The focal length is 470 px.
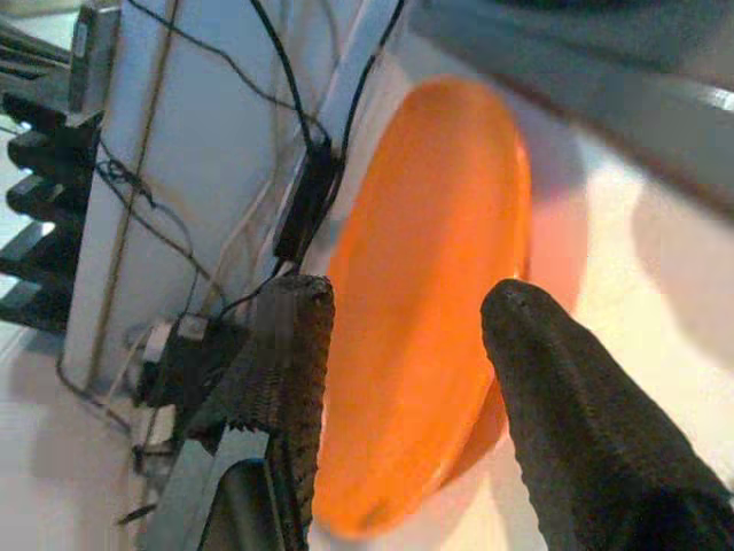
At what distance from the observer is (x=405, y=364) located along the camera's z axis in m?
0.229

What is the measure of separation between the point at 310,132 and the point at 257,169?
7.7 centimetres

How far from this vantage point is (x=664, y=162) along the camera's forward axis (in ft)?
0.389

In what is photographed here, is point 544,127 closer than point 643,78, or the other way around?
point 643,78

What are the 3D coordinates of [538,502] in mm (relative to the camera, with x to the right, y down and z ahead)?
(28, 36, 76)

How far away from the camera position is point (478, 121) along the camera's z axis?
0.676ft

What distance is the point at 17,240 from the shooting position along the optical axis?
0.624m

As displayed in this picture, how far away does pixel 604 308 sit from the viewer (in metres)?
0.126

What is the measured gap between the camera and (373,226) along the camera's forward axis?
0.321 meters

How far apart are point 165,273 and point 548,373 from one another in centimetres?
60.3

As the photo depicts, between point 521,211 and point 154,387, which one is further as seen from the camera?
point 154,387

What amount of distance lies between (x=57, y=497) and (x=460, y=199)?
2.122 feet

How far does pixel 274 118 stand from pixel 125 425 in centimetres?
47.4

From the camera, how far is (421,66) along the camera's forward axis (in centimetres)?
34.6

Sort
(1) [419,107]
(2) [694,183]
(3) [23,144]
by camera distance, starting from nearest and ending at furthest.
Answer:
1. (2) [694,183]
2. (1) [419,107]
3. (3) [23,144]

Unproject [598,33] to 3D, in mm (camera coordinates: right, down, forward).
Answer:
(83, -92, 166)

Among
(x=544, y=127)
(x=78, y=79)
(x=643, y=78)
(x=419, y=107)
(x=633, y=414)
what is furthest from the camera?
(x=78, y=79)

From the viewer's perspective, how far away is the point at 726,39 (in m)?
0.116

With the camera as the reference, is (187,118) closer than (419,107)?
No

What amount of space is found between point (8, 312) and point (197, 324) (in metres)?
0.303

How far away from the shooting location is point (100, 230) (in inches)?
21.08

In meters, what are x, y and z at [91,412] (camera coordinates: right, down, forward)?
(-0.413, 0.190, 0.676)

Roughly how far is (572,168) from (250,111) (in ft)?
1.353
